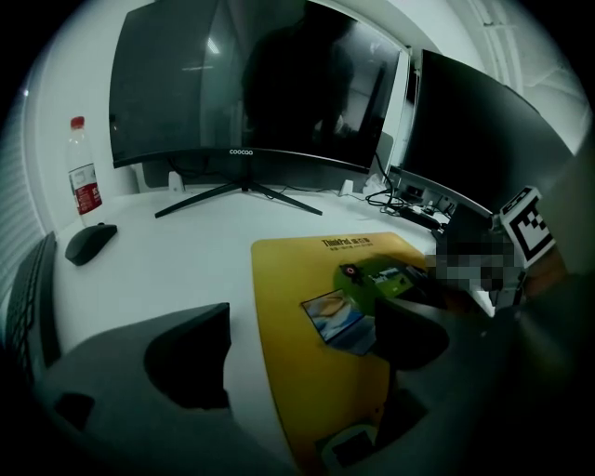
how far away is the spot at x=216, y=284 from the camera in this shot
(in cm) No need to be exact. About 12 cm from the camera.
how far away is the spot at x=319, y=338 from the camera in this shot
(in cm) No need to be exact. About 9 cm from the camera.
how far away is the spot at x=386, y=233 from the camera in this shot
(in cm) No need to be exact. About 26 cm from the camera.
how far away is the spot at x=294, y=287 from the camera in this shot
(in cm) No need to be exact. About 13 cm from the camera.
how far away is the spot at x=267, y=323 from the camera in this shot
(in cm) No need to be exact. About 10 cm from the camera.
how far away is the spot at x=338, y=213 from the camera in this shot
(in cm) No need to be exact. About 32 cm from the camera.
